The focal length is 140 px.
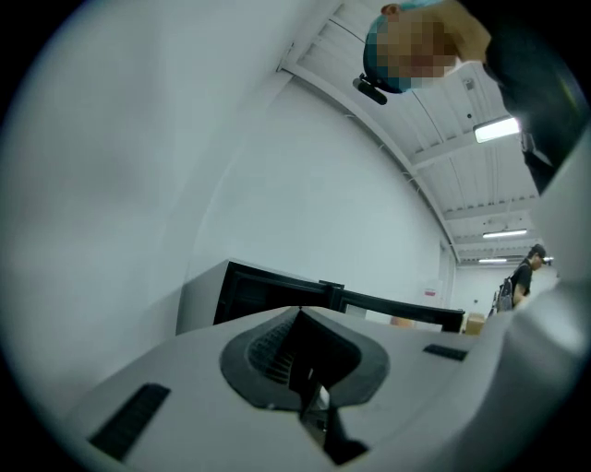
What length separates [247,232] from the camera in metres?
0.703

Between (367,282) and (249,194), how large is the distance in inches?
43.81

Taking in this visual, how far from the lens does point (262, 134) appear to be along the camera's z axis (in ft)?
2.567

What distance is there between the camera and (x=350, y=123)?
1.221m

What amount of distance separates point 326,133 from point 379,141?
0.867m

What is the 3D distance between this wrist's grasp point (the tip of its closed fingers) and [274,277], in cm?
30.0

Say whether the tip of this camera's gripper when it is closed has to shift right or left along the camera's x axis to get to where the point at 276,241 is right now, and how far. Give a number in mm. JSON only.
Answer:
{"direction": "left", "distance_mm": 117}

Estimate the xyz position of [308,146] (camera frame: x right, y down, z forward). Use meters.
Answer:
(0.095, -0.672, 0.933)

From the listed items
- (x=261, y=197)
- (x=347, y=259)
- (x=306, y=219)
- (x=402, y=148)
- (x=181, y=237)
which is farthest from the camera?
(x=402, y=148)

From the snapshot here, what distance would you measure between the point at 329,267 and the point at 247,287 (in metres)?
0.645

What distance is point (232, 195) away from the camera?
68.1 cm

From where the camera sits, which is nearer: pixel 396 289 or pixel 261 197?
pixel 261 197

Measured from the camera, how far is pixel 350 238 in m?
1.020

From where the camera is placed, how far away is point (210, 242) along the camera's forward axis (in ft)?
2.025

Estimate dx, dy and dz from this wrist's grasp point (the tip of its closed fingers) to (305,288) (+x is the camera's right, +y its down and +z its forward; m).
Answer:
(0.021, 0.117, 0.323)

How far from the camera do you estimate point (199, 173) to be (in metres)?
0.604

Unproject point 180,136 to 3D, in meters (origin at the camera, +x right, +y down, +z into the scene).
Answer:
(-0.538, -0.462, 0.454)

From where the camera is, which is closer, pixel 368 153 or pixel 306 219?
pixel 306 219

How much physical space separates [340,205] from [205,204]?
87.7 cm

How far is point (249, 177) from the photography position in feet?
2.392

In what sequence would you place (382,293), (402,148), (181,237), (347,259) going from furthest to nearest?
(402,148)
(382,293)
(347,259)
(181,237)

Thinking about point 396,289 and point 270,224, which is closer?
point 270,224

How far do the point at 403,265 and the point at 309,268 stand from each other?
129.5 centimetres

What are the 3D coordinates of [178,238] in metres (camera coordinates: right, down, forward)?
(-0.557, 0.012, 0.546)

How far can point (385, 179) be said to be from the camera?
53.92 inches

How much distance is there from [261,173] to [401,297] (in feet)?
6.239

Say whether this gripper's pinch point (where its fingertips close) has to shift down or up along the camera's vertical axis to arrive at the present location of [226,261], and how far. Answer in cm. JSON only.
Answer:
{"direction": "down", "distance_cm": 7.5}
